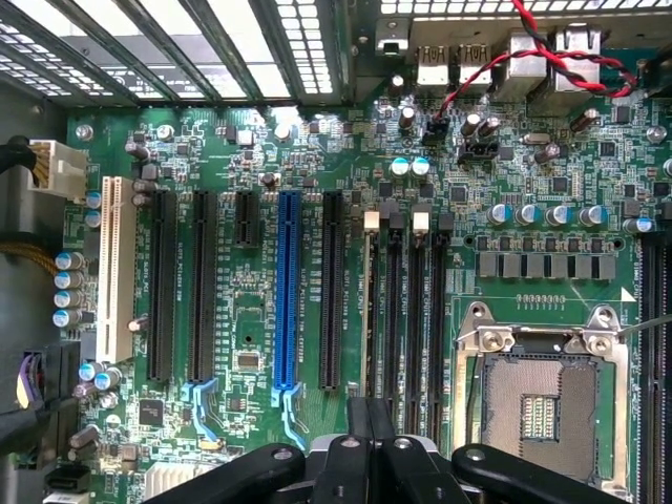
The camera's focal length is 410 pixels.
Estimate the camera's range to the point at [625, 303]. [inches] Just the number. 7.3
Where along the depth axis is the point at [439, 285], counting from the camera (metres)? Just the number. 0.190
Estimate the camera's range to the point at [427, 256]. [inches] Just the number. 7.5
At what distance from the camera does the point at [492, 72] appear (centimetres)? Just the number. 18.2
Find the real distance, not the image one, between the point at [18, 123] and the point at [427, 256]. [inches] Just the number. 7.8
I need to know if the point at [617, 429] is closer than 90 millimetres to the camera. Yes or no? no
